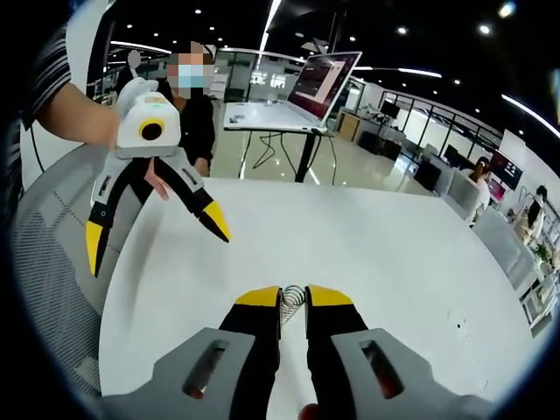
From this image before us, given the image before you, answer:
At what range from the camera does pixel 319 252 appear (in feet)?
1.02

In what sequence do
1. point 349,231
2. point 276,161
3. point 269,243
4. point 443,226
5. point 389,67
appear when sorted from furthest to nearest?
point 389,67 → point 276,161 → point 443,226 → point 349,231 → point 269,243

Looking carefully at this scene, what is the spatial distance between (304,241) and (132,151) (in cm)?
29.5

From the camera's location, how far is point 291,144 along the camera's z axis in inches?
126.25

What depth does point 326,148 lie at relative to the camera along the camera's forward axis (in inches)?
144.16

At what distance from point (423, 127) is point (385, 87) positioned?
1.78m

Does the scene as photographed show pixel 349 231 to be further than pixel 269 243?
Yes

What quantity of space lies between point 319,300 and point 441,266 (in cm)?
45.3

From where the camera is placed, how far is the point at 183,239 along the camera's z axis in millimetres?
270

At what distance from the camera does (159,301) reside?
0.18 m

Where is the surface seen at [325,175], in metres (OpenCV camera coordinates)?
(0.547, -0.458, 2.551)

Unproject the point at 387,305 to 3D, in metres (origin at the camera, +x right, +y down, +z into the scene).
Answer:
(0.162, 0.157, 0.236)

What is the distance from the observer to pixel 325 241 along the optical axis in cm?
33.8

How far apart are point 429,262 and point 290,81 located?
526.4 cm

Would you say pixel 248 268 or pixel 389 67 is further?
pixel 389 67

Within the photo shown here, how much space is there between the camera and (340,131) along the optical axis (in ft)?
15.13

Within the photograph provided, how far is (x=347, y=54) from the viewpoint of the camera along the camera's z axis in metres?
0.35

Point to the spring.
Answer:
(294, 297)
